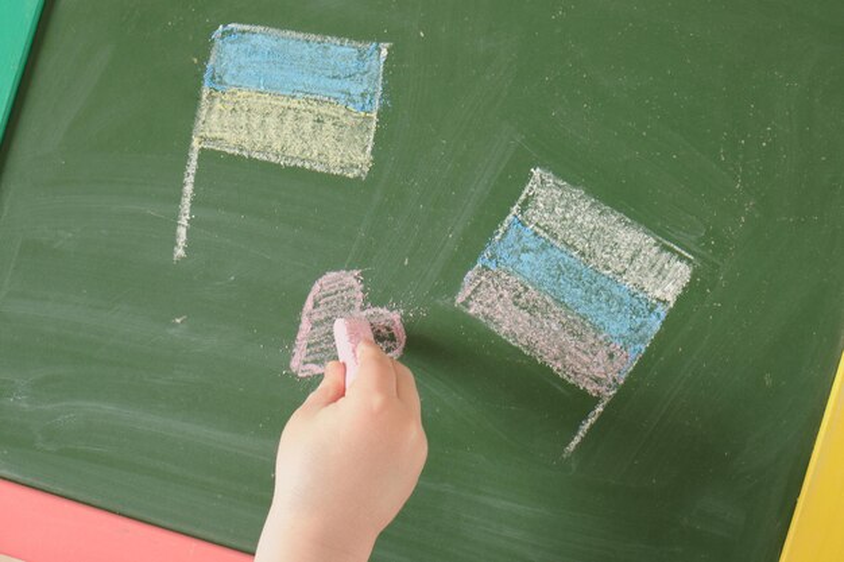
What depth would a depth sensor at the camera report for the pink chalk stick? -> ~0.438 meters.
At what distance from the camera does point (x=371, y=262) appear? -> ~0.462 meters.
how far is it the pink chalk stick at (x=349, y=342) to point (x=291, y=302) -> ~0.044 meters.
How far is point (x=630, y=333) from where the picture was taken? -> ~0.445 meters.
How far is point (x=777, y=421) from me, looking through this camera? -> ~0.436 meters.
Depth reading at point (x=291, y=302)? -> ~0.469 meters.
